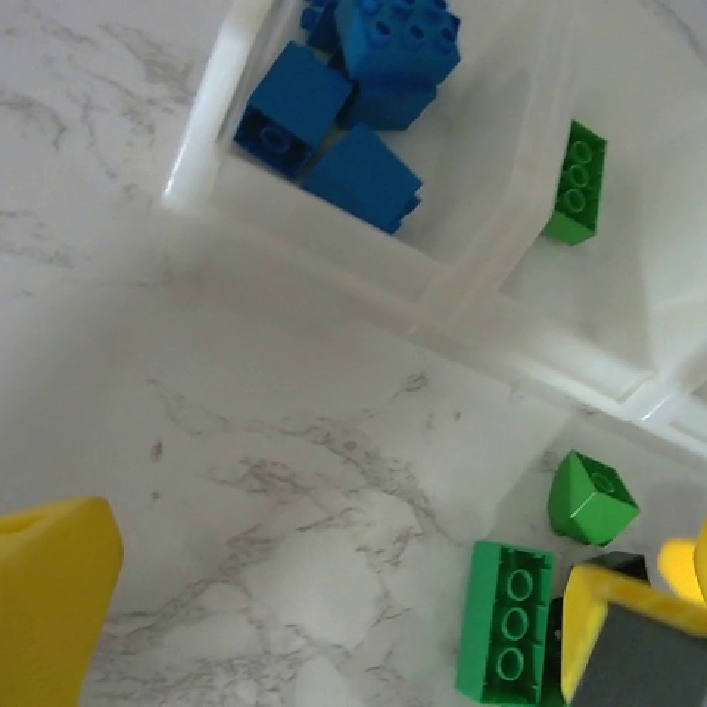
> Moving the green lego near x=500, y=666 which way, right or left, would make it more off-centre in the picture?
right
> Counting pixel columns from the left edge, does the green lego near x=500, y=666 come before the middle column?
no
